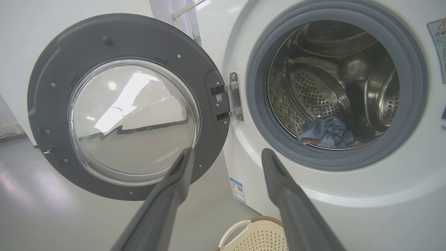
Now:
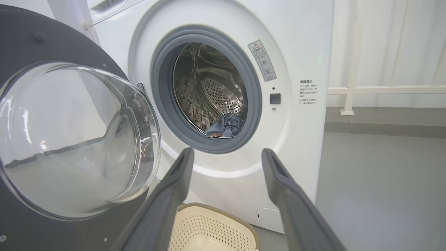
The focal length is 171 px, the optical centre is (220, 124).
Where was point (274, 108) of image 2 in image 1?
[444, 127]
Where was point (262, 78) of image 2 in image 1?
[438, 77]
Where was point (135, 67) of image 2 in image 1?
[232, 54]
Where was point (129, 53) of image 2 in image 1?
[230, 36]
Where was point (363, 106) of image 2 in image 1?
out of view
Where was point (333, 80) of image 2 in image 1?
out of view
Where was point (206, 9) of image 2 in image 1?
out of view
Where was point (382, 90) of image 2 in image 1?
out of view
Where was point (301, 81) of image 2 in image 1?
out of view
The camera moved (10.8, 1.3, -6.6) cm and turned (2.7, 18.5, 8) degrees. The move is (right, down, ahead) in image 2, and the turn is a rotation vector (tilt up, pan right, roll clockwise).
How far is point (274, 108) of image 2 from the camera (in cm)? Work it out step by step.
Same point in image 1: (444, 127)
Lens distortion: too large to triangulate
Estimated depth ≈ 36.2 cm
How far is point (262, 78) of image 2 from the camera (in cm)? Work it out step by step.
Same point in image 1: (438, 77)
Lens distortion: too large to triangulate
Estimated depth ≈ 34.7 cm
